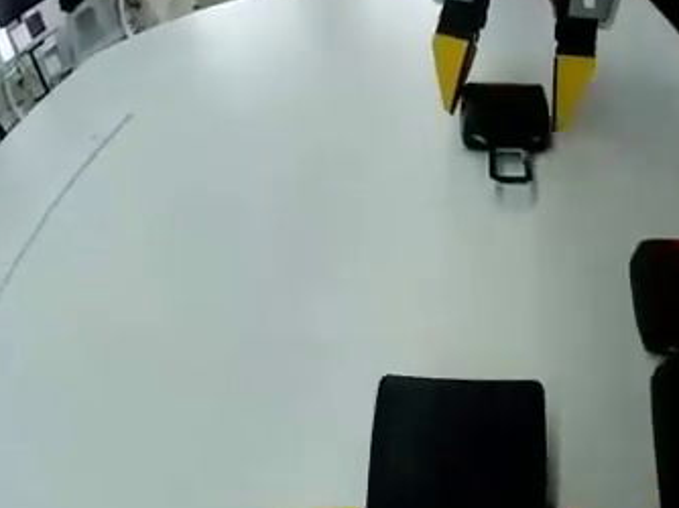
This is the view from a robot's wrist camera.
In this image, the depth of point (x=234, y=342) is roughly 19 cm.
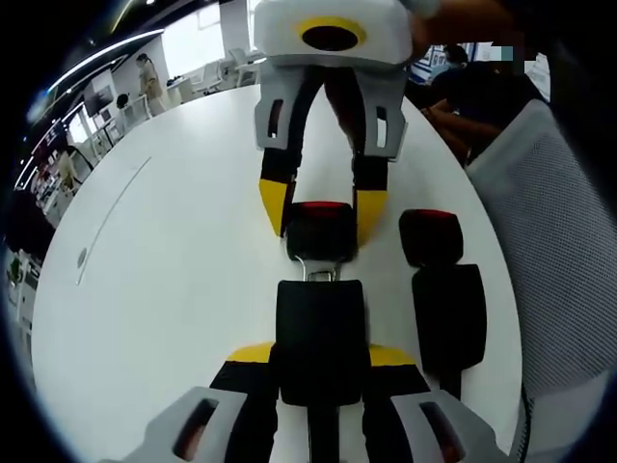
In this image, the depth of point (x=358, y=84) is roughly 10 cm.
